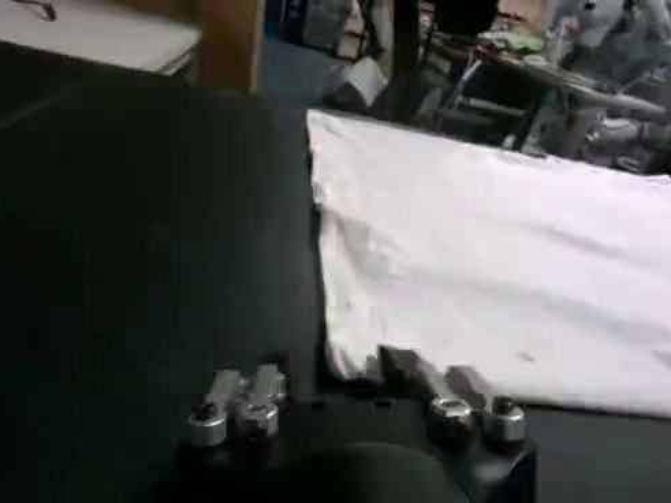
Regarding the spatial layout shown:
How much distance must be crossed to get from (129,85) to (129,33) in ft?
1.32

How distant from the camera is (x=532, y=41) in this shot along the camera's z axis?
2.49 m

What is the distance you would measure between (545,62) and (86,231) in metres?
2.53

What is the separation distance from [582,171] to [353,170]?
1.254 feet

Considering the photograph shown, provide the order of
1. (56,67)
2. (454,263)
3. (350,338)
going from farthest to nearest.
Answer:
(56,67) → (454,263) → (350,338)

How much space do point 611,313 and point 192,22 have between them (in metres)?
1.15

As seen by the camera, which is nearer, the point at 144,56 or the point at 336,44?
the point at 144,56

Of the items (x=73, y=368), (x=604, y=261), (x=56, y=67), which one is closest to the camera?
(x=73, y=368)

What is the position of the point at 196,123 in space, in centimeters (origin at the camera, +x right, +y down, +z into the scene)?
(-15.7, -14.3, 49.9)

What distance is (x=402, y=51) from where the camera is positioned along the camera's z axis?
1.72 m

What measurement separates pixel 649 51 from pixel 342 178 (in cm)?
212.0

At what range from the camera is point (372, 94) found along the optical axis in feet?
12.06

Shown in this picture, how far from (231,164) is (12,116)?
0.21 m

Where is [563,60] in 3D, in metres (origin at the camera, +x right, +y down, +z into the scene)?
(1.138, -0.951, 2.280)

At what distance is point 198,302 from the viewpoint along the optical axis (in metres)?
0.26

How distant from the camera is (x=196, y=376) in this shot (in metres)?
0.22

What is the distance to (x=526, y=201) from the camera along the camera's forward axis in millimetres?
507

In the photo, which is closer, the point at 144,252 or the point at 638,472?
the point at 638,472

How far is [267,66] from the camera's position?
184.56 inches

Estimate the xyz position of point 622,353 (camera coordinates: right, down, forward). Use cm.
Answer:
(18.9, 6.7, 30.2)

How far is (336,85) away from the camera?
13.639ft

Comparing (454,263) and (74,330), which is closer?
(74,330)

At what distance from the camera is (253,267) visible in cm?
30.1
